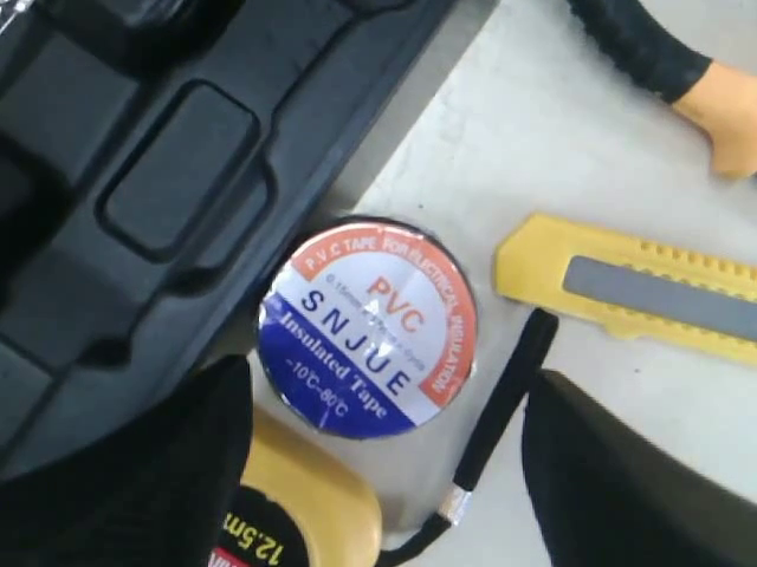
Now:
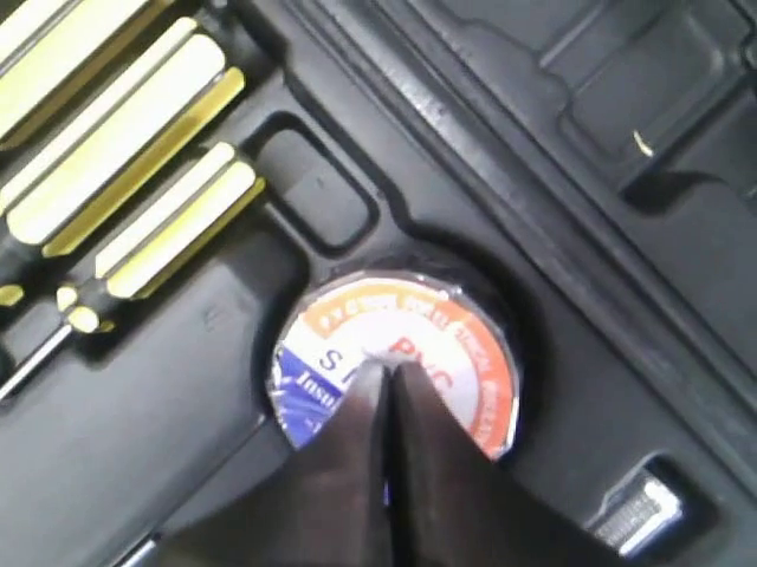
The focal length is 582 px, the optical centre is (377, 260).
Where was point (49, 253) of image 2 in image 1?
out of view
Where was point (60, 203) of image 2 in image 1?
out of view
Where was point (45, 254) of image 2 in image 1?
out of view
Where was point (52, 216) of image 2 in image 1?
out of view
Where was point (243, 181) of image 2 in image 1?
out of view
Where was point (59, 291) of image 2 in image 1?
out of view
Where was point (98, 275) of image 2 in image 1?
out of view
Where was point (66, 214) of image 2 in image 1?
out of view
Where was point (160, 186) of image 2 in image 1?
out of view
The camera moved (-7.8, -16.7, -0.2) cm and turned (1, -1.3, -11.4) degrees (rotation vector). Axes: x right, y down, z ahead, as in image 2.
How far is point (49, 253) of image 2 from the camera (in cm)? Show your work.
Same point in image 1: out of view, so can't triangulate
Depth ≈ 13.3 cm
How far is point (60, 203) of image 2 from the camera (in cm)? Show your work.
Same point in image 1: out of view, so can't triangulate
Depth ≈ 12.9 cm
